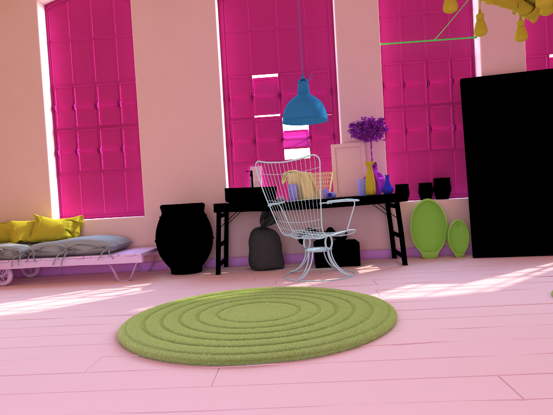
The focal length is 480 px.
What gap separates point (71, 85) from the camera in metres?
6.42

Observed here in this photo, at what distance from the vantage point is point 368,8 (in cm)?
600

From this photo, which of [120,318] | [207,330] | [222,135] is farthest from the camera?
[222,135]

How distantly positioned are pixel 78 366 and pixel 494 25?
234 inches

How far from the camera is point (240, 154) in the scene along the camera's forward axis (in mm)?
6357

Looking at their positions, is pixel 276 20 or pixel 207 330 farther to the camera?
pixel 276 20

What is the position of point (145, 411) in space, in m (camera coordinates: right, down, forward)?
(-0.54, 0.82, 1.98)

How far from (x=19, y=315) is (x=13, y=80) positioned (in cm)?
369

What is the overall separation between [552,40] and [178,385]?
633cm

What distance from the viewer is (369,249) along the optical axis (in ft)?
20.0

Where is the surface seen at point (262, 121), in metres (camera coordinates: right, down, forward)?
(-0.18, -1.20, 6.32)

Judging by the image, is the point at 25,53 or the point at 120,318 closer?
the point at 120,318

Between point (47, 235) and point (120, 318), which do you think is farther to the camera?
point (47, 235)

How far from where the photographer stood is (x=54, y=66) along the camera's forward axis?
643 cm

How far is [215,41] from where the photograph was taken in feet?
20.0

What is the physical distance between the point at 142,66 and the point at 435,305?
469 centimetres

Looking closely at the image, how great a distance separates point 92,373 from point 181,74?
4.51 metres

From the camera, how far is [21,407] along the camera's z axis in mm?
2085

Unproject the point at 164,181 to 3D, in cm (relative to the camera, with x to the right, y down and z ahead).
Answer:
(-144, -40, 620)

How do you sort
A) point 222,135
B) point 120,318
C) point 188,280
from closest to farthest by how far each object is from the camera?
point 120,318 < point 188,280 < point 222,135

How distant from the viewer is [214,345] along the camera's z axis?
2664 millimetres

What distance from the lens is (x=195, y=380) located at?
2288 mm

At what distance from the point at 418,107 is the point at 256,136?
2.14m
